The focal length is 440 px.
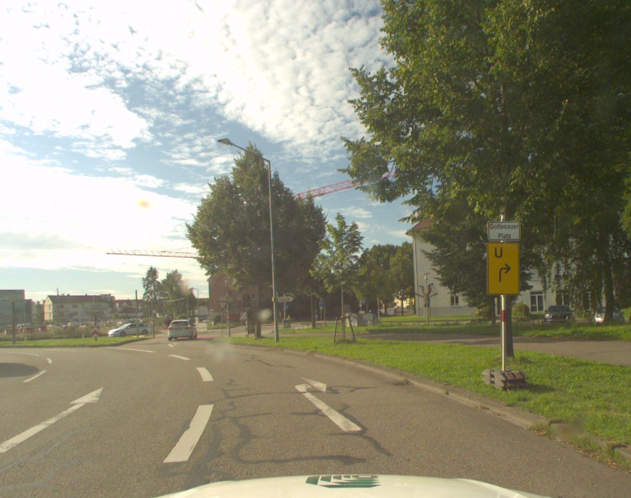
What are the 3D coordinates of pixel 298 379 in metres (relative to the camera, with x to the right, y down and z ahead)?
(-0.41, 2.98, 9.92)

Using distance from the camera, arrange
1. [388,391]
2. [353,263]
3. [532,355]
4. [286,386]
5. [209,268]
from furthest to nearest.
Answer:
[209,268] > [353,263] > [532,355] > [286,386] > [388,391]

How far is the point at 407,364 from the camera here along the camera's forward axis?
10.5 m

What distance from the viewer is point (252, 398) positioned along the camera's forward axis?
777cm

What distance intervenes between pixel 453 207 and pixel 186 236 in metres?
21.3

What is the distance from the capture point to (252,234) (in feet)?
82.9

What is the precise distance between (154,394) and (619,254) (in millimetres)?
22114

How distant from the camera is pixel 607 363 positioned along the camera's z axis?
9275 millimetres

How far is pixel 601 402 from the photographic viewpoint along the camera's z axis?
18.5 feet

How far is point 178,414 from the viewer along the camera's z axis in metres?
6.70

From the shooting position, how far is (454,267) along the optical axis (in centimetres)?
2231

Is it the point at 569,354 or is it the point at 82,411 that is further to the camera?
the point at 569,354

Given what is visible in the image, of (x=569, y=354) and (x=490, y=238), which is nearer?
(x=490, y=238)

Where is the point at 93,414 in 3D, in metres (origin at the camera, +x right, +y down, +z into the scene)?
(-3.54, 2.60, 6.92)

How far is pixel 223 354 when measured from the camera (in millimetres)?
17557

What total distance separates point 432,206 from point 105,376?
9.69m

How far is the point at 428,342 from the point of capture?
55.0 feet

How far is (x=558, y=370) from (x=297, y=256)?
18.9m

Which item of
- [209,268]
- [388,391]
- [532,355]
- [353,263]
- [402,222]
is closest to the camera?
[388,391]

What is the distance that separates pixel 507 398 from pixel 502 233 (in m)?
2.80

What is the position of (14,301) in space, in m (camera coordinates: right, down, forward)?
(-23.18, 4.08, 35.02)

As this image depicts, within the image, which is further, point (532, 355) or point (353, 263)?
point (353, 263)

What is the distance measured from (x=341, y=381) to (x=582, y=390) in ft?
15.8
